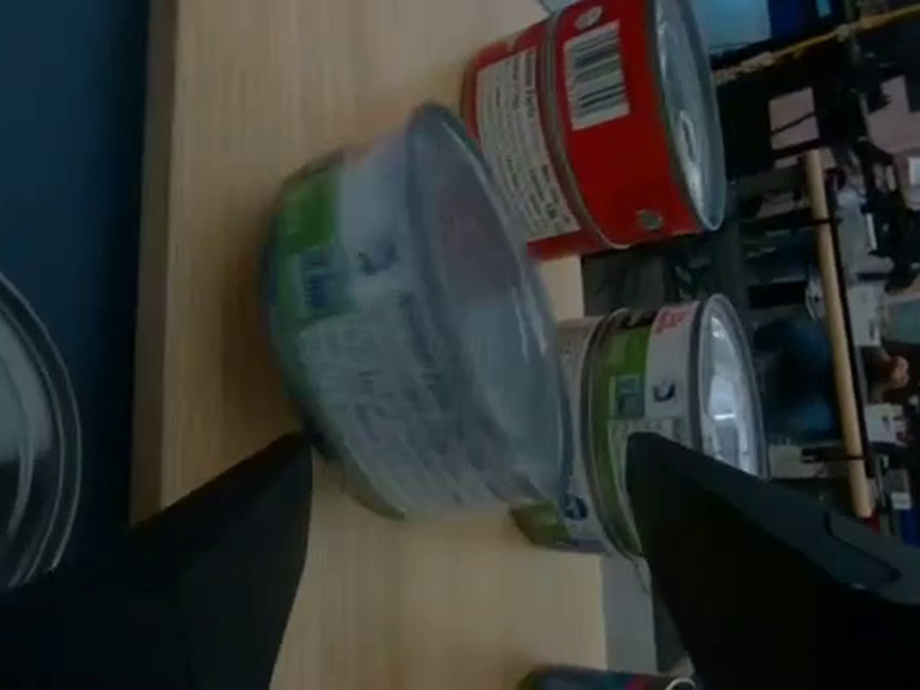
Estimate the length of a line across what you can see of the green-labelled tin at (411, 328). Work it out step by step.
Real span ~ 7.3 cm
Edge pixels: (358, 152), (466, 508)
Span in the image = sqrt((466 - 358)**2 + (508 - 152)**2) = 372 px
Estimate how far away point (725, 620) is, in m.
0.077
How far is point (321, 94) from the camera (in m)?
0.158
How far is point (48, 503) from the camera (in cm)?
11.0
